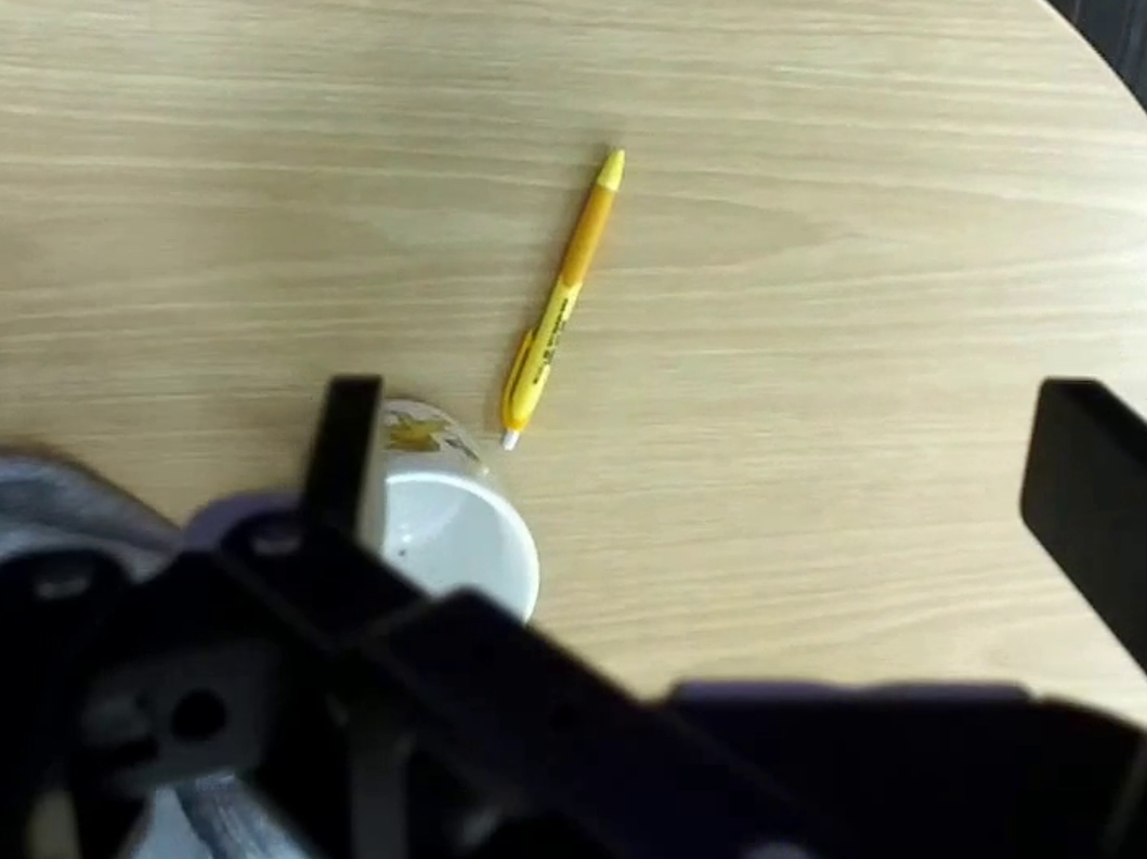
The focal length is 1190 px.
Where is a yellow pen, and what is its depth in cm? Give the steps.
Pixel: (537, 350)
Edges: (502, 442), (613, 150)
Size in pixels = sqrt((613 - 502)^2 + (442 - 150)^2) = 312 px
True size ≈ 13.4 cm
Depth = focal length * true size / size in pixels = 1190 * 13.4 / 312 = 51.1 cm
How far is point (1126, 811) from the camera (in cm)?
7.4
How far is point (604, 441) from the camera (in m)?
0.532
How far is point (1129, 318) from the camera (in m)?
0.553
